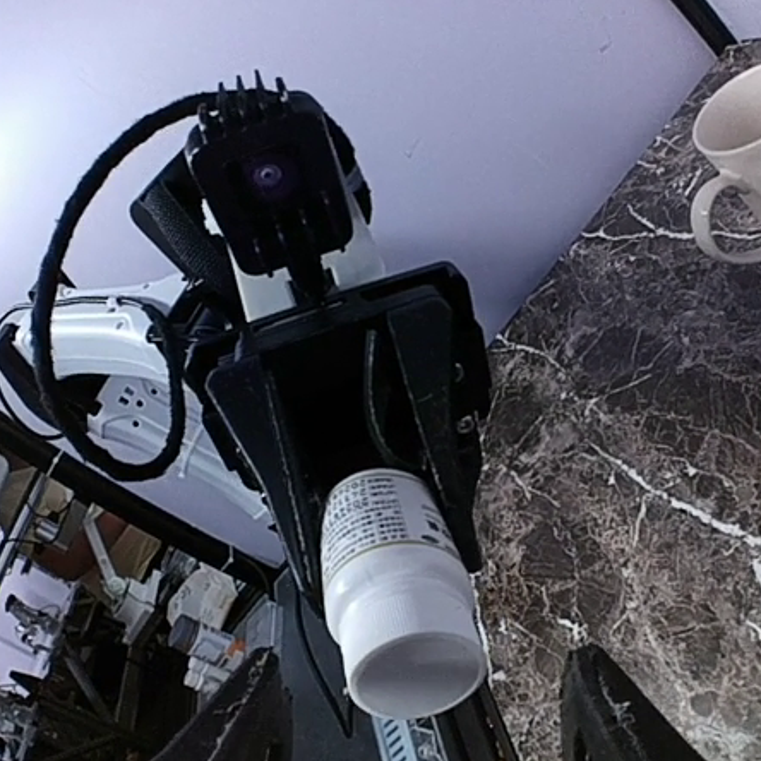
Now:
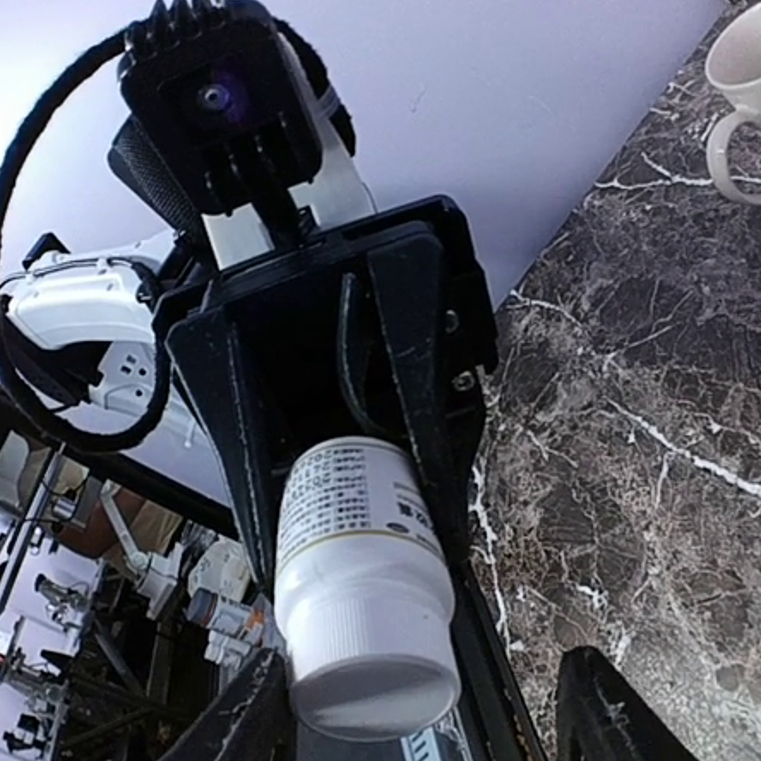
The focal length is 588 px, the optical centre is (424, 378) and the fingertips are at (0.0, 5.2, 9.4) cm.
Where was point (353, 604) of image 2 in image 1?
[401, 597]
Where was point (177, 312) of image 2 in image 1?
[209, 358]
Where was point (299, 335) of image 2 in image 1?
[329, 383]
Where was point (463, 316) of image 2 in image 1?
[466, 367]
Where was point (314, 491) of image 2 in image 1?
[355, 512]
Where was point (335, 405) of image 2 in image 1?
[360, 442]
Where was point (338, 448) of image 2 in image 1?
[370, 477]
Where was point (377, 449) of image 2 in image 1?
[403, 479]
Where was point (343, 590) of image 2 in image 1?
[391, 587]
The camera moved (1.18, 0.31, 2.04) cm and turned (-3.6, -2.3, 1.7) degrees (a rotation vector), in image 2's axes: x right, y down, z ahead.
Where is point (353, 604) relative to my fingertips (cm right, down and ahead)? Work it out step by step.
Match in image 1: (401, 597)
Lens distortion: small
Corrected for the turn = (401, 597) rotated by (3.6, 2.3, -1.7) degrees = (431, 556)
Shift in x = 431 - 353 = 78 px
Pixels from centre = 431 - 424 = 7 px
Depth = (focal length * move right - pixels from centre * move ahead) / shift = (588 * 1.18 - 7 * 2.04) / 78 = (693.84 - 14.28) / 78 = 679.56 / 78 = 8.7 cm
Right of the camera ≈ -1.1 cm
Down from the camera ≈ 3.5 cm
From the fingertips = (right, down, depth) - fingertips = (-1.1, 3.5, 8.7) - (0.0, 5.2, 9.4) = (-1.1, -1.7, -0.7) cm
Is that point where the fingertips would close? maybe
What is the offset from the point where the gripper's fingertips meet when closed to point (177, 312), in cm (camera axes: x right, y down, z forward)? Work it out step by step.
Match in image 1: (209, 358)
Lens distortion: too large to triangulate
Estimated depth ≈ 17.0 cm
Right of the camera ≈ -7.6 cm
Down from the camera ≈ -2.0 cm
From the fingertips = (right, down, depth) - fingertips = (-7.6, -2.0, 17.0) - (0.0, 5.2, 9.4) = (-7.6, -7.2, 7.6) cm
Is that point where the fingertips would close? no
